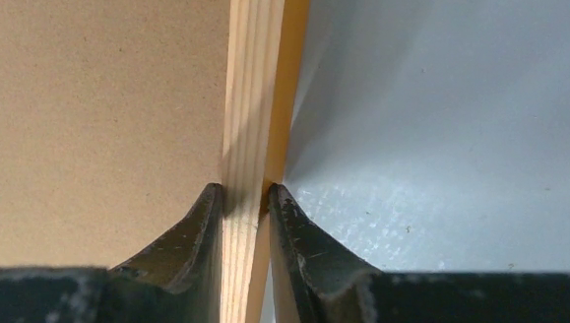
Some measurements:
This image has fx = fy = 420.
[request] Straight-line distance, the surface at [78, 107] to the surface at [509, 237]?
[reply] 16.2 centimeters
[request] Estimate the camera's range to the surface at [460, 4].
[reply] 10.2 centimeters
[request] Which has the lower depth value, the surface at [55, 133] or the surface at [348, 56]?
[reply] the surface at [348, 56]
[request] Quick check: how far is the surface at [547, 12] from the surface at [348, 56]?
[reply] 4.7 centimeters
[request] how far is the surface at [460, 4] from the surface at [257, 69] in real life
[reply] 5.3 centimeters
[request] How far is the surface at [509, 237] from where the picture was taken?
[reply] 12.9 centimeters
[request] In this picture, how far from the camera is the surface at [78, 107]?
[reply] 16.8 centimeters
